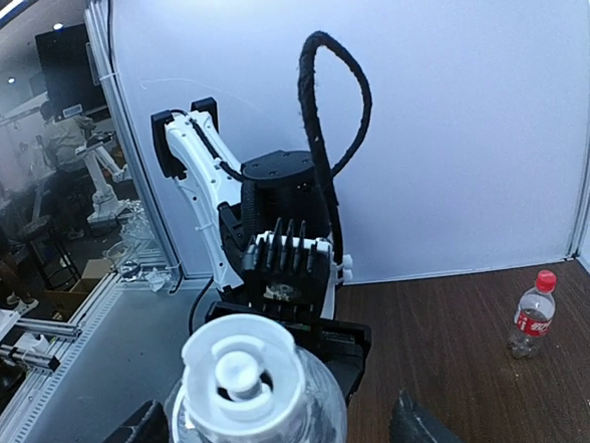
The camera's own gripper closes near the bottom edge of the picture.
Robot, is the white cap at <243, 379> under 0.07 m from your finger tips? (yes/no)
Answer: yes
